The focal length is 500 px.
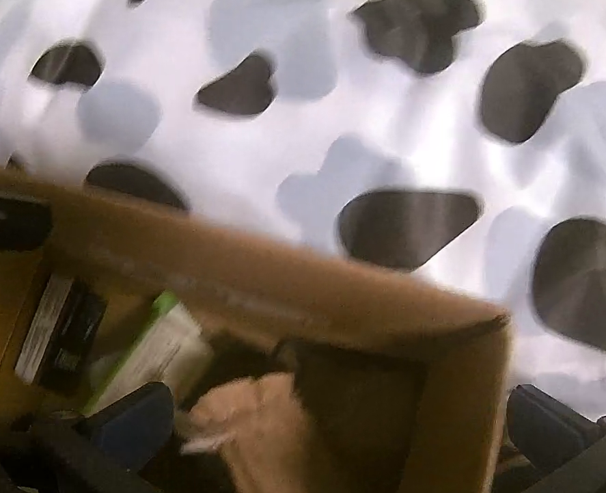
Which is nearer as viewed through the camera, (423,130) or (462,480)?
(462,480)

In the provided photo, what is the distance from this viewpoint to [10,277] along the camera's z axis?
25.8 centimetres

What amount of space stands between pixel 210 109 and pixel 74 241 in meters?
0.098

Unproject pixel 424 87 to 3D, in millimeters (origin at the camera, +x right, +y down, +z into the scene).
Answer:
(56, -76, 230)

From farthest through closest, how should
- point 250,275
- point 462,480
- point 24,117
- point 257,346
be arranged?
1. point 257,346
2. point 24,117
3. point 250,275
4. point 462,480

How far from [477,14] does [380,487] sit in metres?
0.251

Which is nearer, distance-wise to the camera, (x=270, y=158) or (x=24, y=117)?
(x=270, y=158)

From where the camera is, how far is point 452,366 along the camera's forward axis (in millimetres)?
205

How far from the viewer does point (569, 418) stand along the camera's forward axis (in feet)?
0.303

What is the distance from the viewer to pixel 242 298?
0.771 feet

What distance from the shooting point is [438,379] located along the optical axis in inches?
8.59

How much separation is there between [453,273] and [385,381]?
6.9 centimetres

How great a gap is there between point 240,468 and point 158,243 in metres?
0.107

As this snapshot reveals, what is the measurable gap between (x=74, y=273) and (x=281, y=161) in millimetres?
161

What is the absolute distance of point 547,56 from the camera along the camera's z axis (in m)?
0.236

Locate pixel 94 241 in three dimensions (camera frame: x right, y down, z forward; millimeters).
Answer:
(-103, -3, 238)

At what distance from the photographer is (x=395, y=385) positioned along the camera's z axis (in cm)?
25.1

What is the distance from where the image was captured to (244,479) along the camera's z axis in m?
0.215

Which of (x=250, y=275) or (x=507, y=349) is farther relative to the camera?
(x=250, y=275)

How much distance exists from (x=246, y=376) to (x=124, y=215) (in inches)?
5.57

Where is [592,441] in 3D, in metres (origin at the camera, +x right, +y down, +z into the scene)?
(0.054, 0.037, 0.081)

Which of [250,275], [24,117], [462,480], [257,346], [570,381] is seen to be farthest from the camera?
[257,346]

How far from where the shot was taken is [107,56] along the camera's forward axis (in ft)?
0.810
